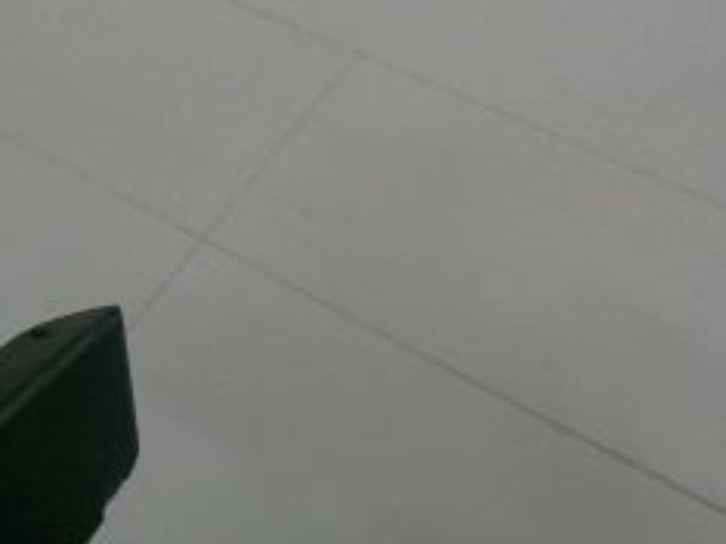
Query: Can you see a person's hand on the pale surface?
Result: No, there is no hand on the pale surface.
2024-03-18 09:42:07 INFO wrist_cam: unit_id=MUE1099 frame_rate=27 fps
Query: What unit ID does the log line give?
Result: The log line gives the unit ID as MUE1099.
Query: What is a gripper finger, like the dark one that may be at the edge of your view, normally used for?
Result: It is normally used for grasping and holding objects.
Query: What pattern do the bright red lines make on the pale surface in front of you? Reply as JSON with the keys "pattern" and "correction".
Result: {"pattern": "straight lines that meet and cross, like seams between panels or tiles", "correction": "the lines are thin and grey, not bright red"}
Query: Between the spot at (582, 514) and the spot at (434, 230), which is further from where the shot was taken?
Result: spot at (434, 230)
